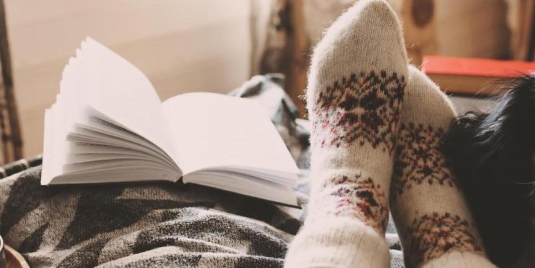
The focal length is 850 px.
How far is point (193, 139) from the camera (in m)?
0.904
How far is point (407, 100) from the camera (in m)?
0.934
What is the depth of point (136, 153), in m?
0.835
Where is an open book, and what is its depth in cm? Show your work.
Pixel: (158, 134)
Endpoints: (47, 110), (295, 166)
Size in pixels = sqrt((295 - 47)^2 + (166 - 110)^2) = 254 px
True size: about 26.0 cm
Distance = focal length * true size / size in pixels = 850 * 26.0 / 254 = 87.0 cm
